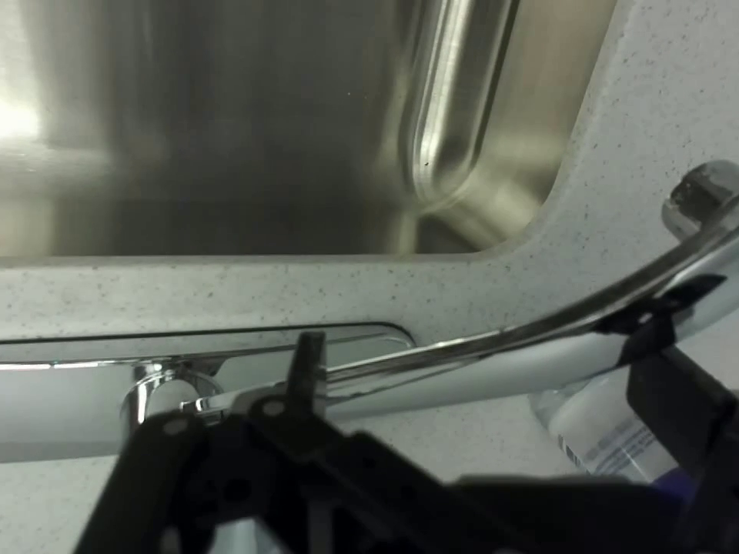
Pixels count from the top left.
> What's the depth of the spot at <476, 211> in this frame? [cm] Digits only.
34
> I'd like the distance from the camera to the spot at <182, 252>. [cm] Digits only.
25
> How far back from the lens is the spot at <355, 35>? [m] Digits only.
0.37
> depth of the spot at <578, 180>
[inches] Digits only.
11
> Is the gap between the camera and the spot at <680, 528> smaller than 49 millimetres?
No
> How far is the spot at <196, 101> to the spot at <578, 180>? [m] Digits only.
0.23
